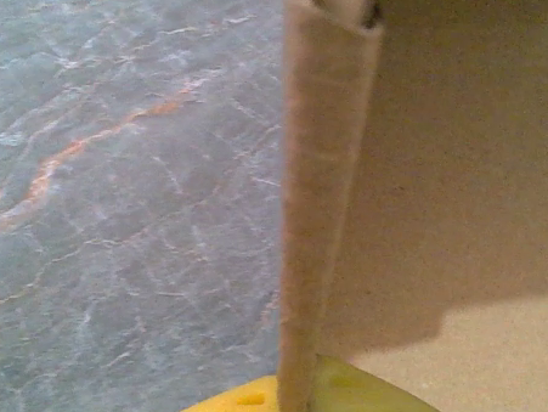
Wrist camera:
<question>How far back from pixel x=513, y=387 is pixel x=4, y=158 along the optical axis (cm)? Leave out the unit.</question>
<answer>6.7</answer>
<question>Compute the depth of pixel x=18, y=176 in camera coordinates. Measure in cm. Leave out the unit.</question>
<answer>19.7</answer>
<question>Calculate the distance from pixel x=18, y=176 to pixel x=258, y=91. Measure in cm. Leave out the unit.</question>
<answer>10.9</answer>
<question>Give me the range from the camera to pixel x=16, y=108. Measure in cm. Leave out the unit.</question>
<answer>21.5</answer>
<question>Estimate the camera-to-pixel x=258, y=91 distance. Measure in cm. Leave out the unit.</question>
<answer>22.5</answer>
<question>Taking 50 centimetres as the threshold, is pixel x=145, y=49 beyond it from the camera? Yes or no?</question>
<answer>No</answer>
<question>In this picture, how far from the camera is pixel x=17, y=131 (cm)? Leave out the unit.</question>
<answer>20.8</answer>
